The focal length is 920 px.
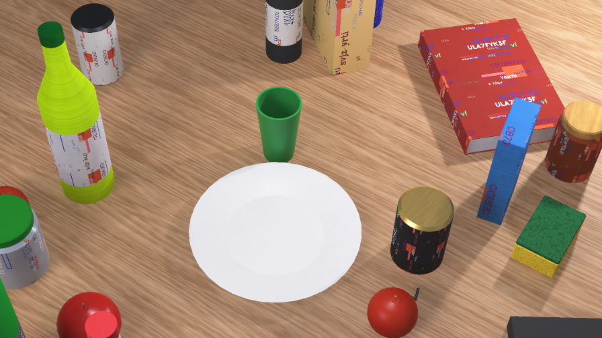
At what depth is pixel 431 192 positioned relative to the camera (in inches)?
47.95

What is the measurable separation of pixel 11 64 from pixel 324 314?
68.6cm

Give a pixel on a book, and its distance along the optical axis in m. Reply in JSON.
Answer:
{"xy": [488, 80], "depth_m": 1.459}

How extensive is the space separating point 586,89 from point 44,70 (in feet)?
2.895

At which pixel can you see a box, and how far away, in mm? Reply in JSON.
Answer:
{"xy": [508, 160], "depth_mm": 1219}

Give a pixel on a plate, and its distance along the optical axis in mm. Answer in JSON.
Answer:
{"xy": [275, 232], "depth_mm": 1301}

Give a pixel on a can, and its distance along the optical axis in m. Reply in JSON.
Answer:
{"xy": [97, 43], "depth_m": 1.409}

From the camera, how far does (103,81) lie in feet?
4.825

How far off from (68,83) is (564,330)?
2.319 feet

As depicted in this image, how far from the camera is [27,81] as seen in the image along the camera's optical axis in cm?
148.6

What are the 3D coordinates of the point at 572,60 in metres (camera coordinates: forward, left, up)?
(1.543, -0.453, 0.181)

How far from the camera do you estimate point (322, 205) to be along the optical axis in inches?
52.26

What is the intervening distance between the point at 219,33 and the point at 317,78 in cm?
19.7

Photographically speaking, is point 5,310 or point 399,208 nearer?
point 5,310

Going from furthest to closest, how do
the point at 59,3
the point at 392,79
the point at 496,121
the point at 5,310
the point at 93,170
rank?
the point at 59,3 → the point at 392,79 → the point at 496,121 → the point at 93,170 → the point at 5,310

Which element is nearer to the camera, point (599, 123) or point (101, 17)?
point (599, 123)

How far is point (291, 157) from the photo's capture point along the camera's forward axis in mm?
1388

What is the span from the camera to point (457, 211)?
1336mm

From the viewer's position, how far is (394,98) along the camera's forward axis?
1.479m

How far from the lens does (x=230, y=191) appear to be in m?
1.336

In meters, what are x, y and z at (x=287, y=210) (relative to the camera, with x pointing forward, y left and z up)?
(1.326, 0.019, -0.059)
